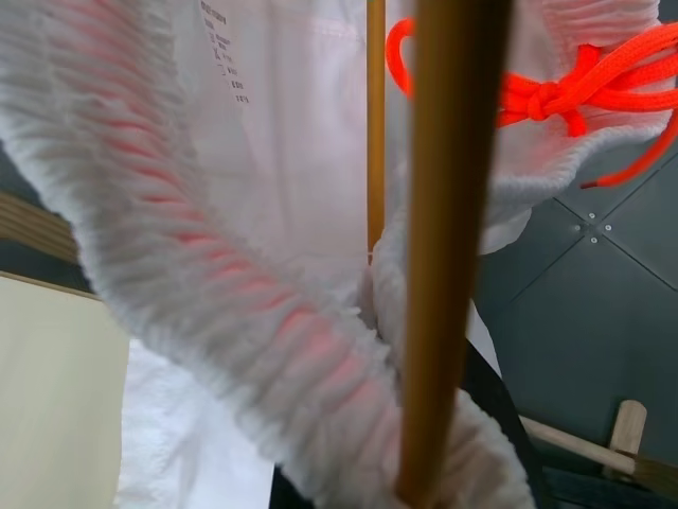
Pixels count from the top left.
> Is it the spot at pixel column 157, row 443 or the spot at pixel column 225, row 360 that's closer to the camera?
the spot at pixel column 225, row 360
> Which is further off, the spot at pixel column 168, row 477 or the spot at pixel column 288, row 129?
the spot at pixel column 168, row 477
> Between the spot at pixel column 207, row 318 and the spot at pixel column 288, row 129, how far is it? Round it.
9cm
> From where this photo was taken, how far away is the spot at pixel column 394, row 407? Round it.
6cm
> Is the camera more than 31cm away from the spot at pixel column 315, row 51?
nope
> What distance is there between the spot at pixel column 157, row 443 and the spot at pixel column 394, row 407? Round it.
19cm
